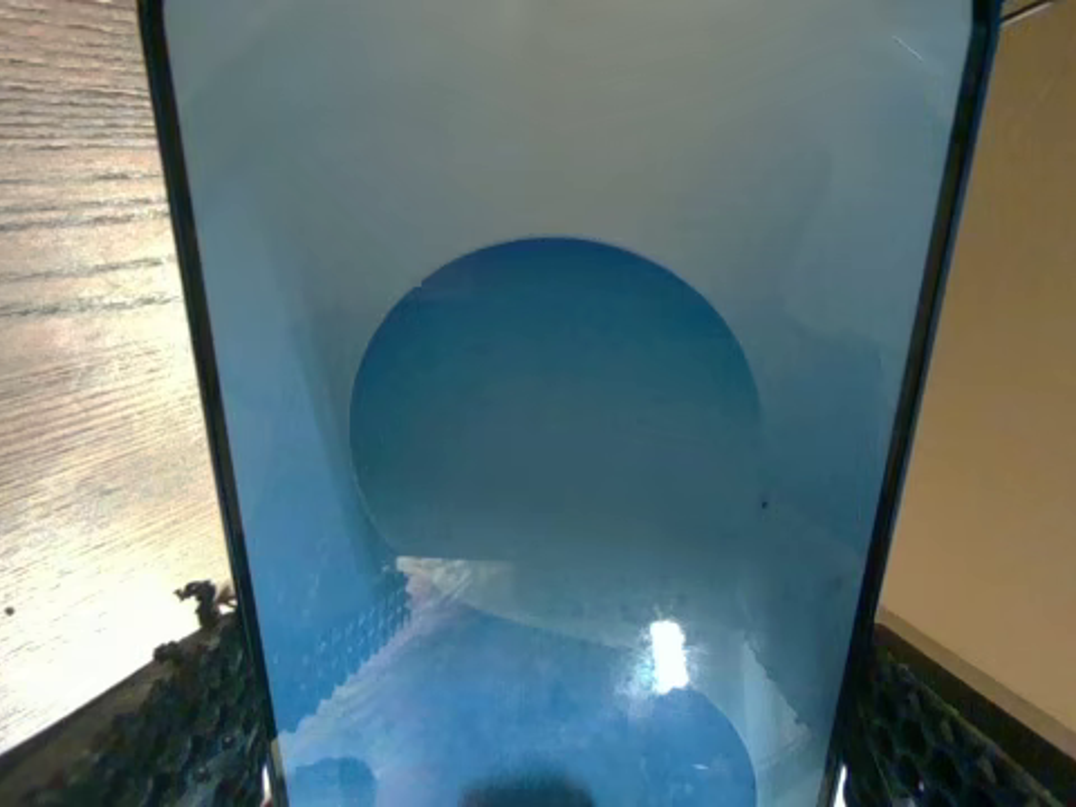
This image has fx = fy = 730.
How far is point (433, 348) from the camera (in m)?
0.08
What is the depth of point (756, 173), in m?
0.07
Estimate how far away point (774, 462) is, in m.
0.08
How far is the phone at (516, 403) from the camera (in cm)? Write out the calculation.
True size ≈ 7.8 cm
Endpoints: (205, 403), (915, 403)
Size in pixels = 915 - 205 = 710 px
Distance = focal length * true size / size in pixels = 730 * 7.8 / 710 = 8.0 cm
